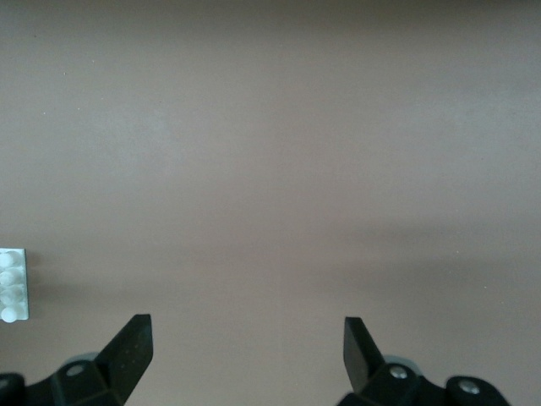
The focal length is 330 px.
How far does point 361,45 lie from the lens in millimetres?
516

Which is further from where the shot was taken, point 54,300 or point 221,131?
point 54,300

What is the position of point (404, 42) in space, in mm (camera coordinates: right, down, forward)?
(209, -256, 514)

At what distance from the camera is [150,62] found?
527mm

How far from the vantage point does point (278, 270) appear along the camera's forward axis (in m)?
0.555

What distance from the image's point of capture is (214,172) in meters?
0.542

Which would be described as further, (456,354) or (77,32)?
(456,354)

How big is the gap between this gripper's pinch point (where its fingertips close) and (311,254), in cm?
39.5

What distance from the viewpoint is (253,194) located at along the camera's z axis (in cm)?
54.3

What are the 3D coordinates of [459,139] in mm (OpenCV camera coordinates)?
(303, -106, 527)

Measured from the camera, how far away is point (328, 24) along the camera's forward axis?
515 mm

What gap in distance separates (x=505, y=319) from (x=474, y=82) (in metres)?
0.400

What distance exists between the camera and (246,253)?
1.816 ft

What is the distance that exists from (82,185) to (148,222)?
0.128 meters

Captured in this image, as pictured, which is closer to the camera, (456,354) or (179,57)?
(179,57)

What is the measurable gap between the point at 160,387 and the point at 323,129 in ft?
1.755

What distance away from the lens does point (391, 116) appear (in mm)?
526

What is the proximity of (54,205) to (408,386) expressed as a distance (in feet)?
2.032

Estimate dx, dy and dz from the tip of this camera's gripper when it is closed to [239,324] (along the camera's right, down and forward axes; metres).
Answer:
(-0.046, 0.149, 0.403)

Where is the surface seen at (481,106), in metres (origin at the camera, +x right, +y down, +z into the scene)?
(0.335, -0.156, 0.521)

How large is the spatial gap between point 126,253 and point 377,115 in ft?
1.572

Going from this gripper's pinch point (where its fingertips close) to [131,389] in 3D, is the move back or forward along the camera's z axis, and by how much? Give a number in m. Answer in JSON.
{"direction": "back", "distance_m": 0.027}

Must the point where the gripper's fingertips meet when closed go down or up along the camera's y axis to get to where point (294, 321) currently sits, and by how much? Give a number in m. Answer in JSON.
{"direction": "down", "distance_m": 0.143}

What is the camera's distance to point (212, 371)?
1.892ft

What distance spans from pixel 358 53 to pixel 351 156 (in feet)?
0.532
